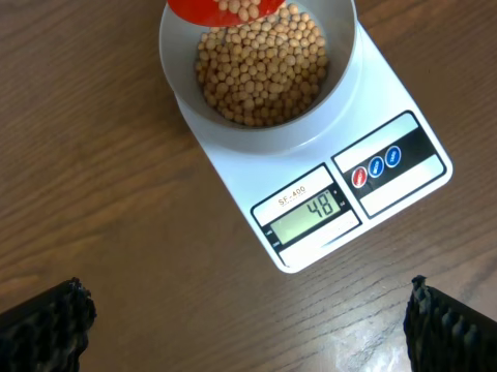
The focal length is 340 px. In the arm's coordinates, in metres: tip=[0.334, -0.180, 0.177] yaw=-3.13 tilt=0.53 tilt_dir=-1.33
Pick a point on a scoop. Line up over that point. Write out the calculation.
Scoop: at (210, 16)
Where the gripper would land: (278, 243)
Error right in the image ≈ -0.031 m
Error up in the image ≈ 0.130 m
Image right, in the arm's axes = (cos(yaw), sin(yaw)) = (cos(-3.13), sin(-3.13)) = (-1.000, -0.012)
Image up, in the arm's axes = (-sin(yaw), cos(yaw)) = (0.012, -1.000)
Move = error right × image right + error up × image up = -0.031 × (-1.000, -0.012) + 0.130 × (0.012, -1.000) = (0.033, -0.130) m
Target = tip + move = (0.334, -0.180) + (0.033, -0.130) = (0.367, -0.310) m
Length of the move = √(0.033² + (-0.130)²) = 0.134 m
Lined up before moving (within 0.02 m)? 0.134 ≥ 0.02, so no
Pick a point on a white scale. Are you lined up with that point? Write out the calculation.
White scale: at (318, 190)
Where the gripper would land: (278, 243)
Error right in the image ≈ 0.029 m
Error up in the image ≈ 0.041 m
Image right, in the arm's axes = (cos(yaw), sin(yaw)) = (cos(-3.13), sin(-3.13)) = (-1.000, -0.012)
Image up, in the arm's axes = (-sin(yaw), cos(yaw)) = (0.012, -1.000)
Move = error right × image right + error up × image up = 0.029 × (-1.000, -0.012) + 0.041 × (0.012, -1.000) = (-0.029, -0.041) m
Target = tip + move = (0.334, -0.180) + (-0.029, -0.041) = (0.305, -0.221) m
Length of the move = √((-0.029)² + (-0.041)²) = 0.050 m
Lined up (within 0.02 m)? 0.050 ≥ 0.02, so no
